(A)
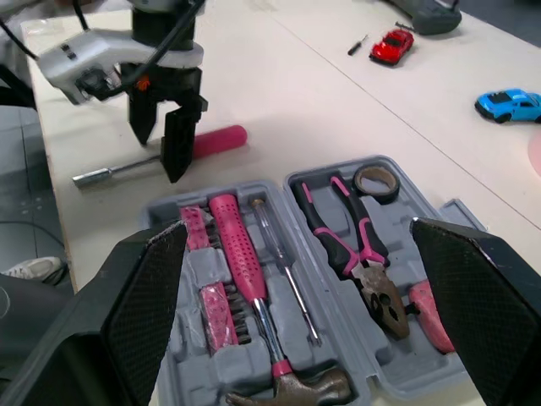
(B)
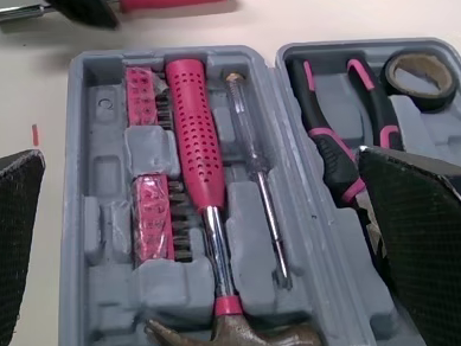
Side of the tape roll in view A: right.
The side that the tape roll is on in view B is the right.
